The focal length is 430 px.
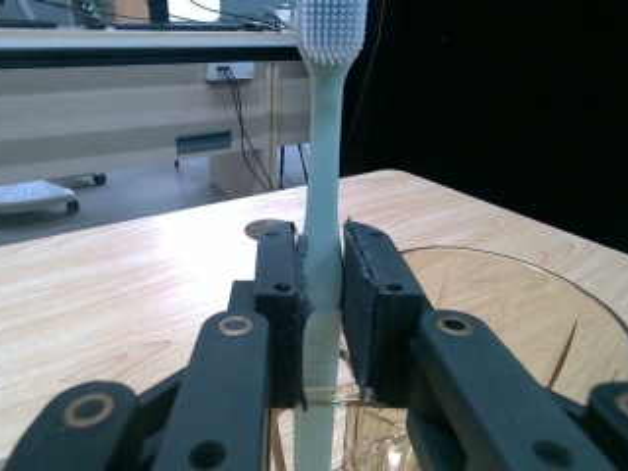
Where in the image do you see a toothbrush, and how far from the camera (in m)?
[324, 177], 0.102 m

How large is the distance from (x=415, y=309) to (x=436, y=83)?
1.514 meters

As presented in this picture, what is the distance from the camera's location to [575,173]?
3.742 ft

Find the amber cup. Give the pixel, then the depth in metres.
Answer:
(548, 324), 0.153 metres

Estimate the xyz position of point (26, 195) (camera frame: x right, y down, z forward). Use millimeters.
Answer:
(-1214, -170, 1690)

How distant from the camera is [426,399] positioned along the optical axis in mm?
75

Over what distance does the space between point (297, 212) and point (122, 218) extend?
5.115 feet

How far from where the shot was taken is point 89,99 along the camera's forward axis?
1.254 metres

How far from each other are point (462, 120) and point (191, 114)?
0.904 m

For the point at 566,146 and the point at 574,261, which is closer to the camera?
the point at 574,261

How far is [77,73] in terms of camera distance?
1208mm

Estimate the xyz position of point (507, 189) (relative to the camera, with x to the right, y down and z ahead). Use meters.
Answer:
(0.567, -0.137, 1.311)

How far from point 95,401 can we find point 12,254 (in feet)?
1.165

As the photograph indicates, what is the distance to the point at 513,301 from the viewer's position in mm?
162

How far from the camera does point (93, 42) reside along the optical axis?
1.013m

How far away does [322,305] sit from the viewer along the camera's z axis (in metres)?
0.107

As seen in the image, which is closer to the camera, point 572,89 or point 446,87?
point 572,89

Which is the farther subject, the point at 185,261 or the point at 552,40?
the point at 552,40

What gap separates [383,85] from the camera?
1486 millimetres
